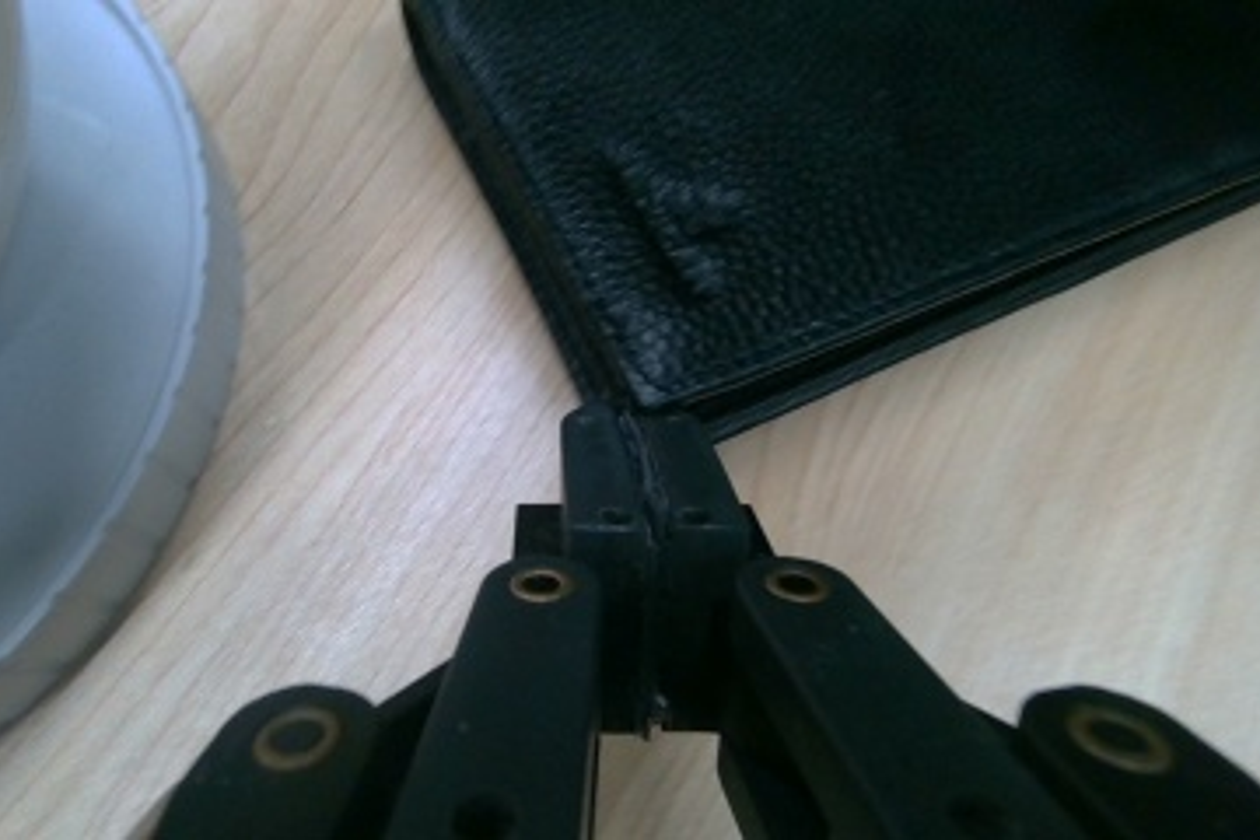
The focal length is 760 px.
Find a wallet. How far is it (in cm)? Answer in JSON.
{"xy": [796, 180], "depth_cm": 10.4}
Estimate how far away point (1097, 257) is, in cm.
13.3
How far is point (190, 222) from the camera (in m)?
0.116
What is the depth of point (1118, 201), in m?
0.127
